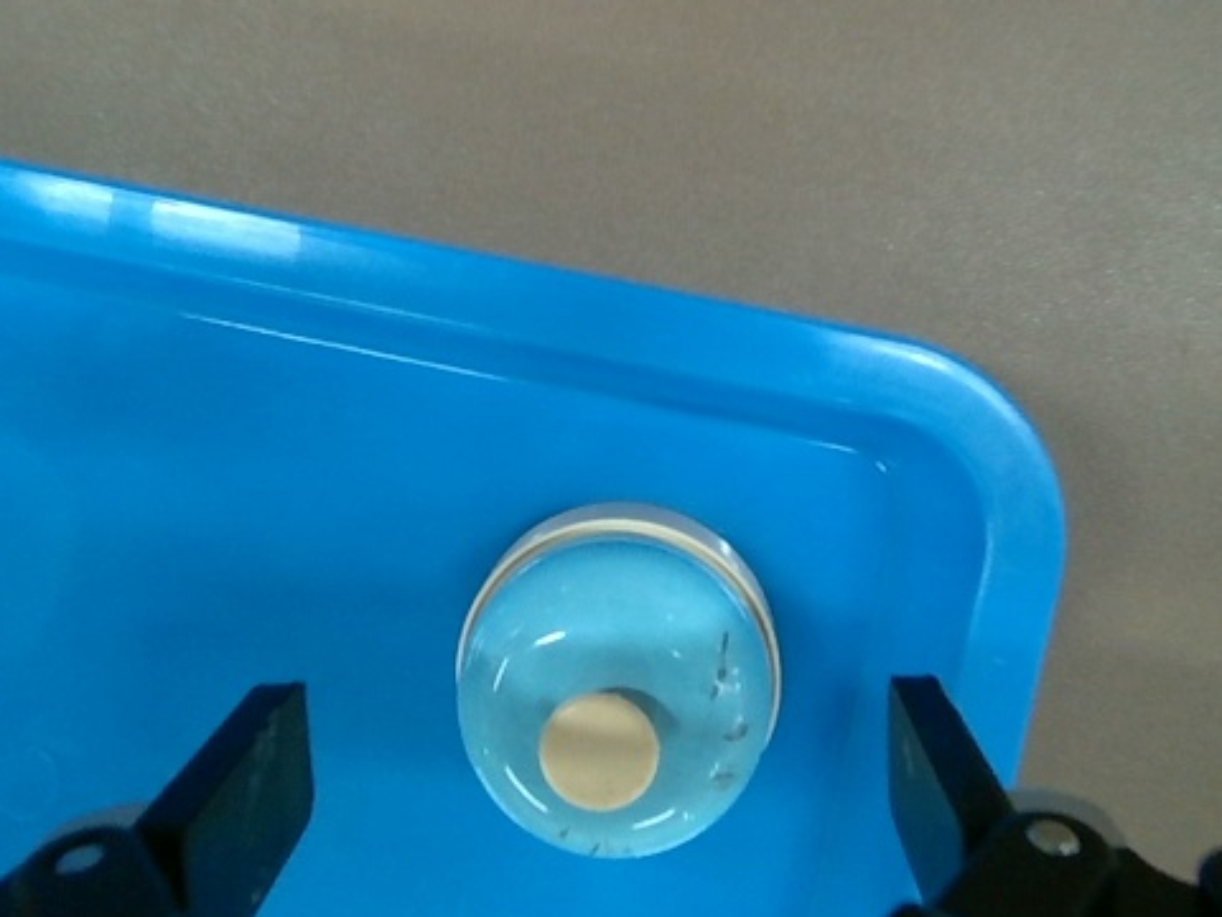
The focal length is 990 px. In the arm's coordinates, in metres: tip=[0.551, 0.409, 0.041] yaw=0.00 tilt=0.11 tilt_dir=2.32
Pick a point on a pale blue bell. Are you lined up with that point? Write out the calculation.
Pale blue bell: pixel (619, 676)
Spot straight below the gripper: (597, 696)
Offset right in the picture: about 0.004 m
Offset up in the picture: about 0.003 m
Picture right, in the arm's axes = (cos(yaw), sin(yaw)) = (cos(0.00), sin(0.00)) = (1.000, 0.000)
Picture up, in the arm's axes = (-sin(yaw), cos(yaw)) = (0.000, 1.000)
Move = offset right * picture right + offset up * picture up = 0.004 * (1.000, 0.000) + 0.003 * (0.000, 1.000) = (0.004, 0.003) m
Goal = tip + move = (0.551, 0.409) + (0.004, 0.003) = (0.555, 0.412) m
Distance to move = sqrt(0.004^2 + 0.003^2) = 0.005 m
Lined up (within 0.02 m)? 0.005 < 0.02, so yes
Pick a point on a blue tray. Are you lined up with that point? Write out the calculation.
Blue tray: pixel (148, 487)
Spot straight below the gripper: (597, 696)
Offset right in the picture: about -0.100 m
Offset up in the picture: about 0.028 m
Picture right, in the arm's axes = (cos(yaw), sin(yaw)) = (cos(0.00), sin(0.00)) = (1.000, 0.000)
Picture up, in the arm's axes = (-sin(yaw), cos(yaw)) = (0.000, 1.000)
Move = offset right * picture right + offset up * picture up = -0.100 * (1.000, 0.000) + 0.028 * (0.000, 1.000) = (-0.100, 0.028) m
Goal = tip + move = (0.551, 0.409) + (-0.100, 0.028) = (0.451, 0.437) m
Distance to move = sqrt((-0.100)^2 + 0.028^2) = 0.104 m
Lined up (within 0.02 m)? 0.104 >= 0.02, so no
